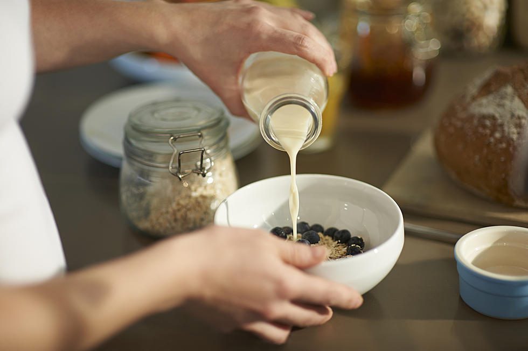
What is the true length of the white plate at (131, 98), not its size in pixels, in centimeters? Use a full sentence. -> Judging from the image, the white plate at (131, 98) is about 19.0 centimetres long.
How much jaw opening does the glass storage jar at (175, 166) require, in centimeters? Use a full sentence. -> The estimated width of the glass storage jar at (175, 166) is 10.1 centimetres.
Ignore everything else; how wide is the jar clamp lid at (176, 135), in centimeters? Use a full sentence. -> In reality, the jar clamp lid at (176, 135) is 8.9 centimetres wide.
